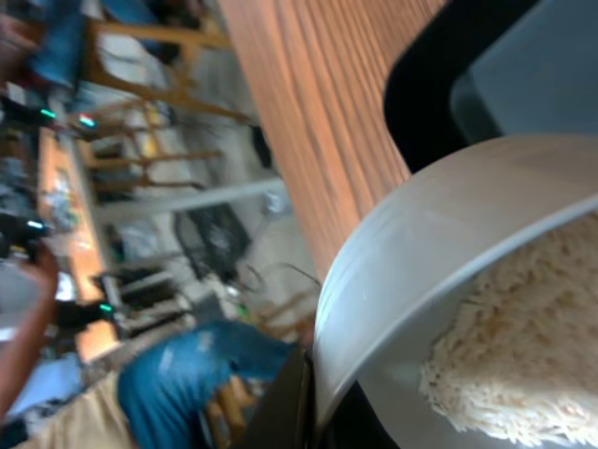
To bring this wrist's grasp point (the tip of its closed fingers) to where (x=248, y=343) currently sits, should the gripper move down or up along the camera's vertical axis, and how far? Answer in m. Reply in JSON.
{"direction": "down", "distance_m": 0.279}

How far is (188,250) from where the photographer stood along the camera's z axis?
2427mm

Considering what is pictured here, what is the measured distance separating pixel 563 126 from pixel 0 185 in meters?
3.985

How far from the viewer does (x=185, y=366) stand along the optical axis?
97.4cm

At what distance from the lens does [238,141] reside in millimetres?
2088

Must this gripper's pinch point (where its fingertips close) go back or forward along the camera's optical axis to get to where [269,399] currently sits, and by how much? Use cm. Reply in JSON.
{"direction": "back", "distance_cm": 2.6}

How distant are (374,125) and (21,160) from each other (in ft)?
12.165

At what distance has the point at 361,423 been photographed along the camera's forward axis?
0.199 feet

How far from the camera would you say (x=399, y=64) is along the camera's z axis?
0.587 feet

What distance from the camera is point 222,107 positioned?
2076 mm

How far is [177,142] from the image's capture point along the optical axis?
2714mm

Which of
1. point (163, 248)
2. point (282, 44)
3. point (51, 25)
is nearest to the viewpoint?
point (282, 44)

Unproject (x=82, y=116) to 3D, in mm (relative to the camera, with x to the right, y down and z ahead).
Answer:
(-698, -349, 1331)

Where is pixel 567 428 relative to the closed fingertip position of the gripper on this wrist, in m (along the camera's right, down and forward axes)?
(0.081, 0.030, 0.027)

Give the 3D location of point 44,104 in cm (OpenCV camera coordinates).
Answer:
(-81.4, -38.5, 131.9)

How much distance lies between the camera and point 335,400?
0.067 meters

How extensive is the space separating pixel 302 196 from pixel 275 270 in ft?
5.528

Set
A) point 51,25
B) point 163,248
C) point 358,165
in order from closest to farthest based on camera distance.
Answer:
point 358,165 → point 51,25 → point 163,248

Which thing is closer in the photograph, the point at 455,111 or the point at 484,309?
the point at 484,309

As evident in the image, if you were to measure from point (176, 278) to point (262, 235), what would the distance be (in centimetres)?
92.9

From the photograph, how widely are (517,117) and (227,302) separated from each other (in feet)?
7.411

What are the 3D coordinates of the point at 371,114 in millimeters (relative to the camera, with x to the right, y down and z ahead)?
(46, -70, 255)

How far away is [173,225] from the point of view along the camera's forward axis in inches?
101.26

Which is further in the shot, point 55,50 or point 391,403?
point 55,50

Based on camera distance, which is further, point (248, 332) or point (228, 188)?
point (228, 188)

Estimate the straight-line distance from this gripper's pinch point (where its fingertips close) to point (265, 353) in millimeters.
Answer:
1072

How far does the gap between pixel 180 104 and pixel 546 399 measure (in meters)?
2.024
